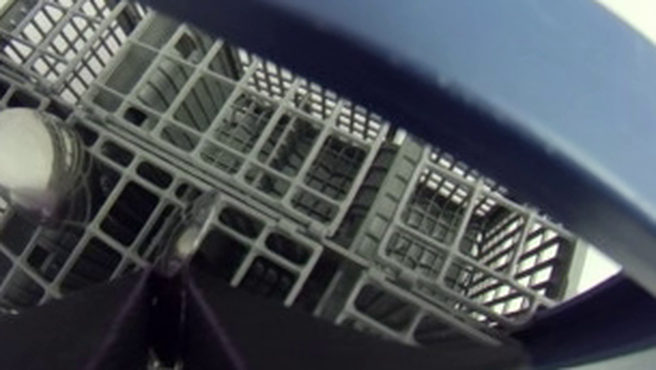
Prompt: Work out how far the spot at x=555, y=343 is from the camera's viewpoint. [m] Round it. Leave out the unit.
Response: 0.10

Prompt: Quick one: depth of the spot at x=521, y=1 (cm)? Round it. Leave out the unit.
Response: 3

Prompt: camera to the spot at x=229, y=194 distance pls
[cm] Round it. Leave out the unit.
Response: 13

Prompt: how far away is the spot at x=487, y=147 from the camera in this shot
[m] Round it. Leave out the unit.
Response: 0.03

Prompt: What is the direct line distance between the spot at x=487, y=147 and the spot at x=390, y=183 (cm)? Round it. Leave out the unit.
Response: 10

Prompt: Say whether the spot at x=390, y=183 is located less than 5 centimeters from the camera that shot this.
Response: no

